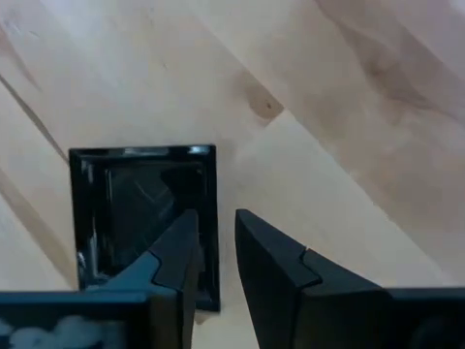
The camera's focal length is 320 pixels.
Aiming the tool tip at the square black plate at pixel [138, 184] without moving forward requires 3 cm to the left and 0 cm up.
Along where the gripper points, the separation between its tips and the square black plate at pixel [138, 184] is 3 cm.
